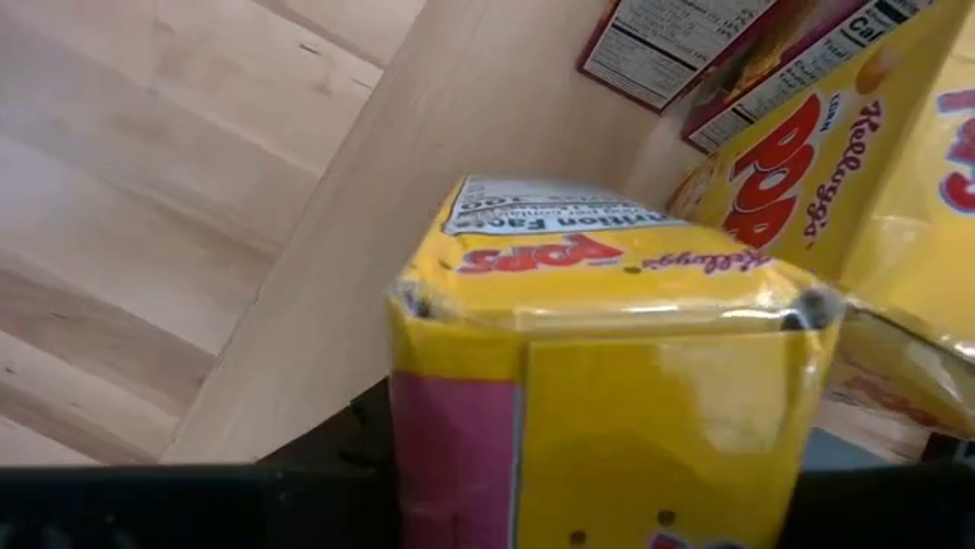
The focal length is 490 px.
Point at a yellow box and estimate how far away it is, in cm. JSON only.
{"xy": [611, 380], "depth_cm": 5.0}
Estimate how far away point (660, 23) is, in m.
0.157
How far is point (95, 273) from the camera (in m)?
0.311
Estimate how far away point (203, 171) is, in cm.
32.3
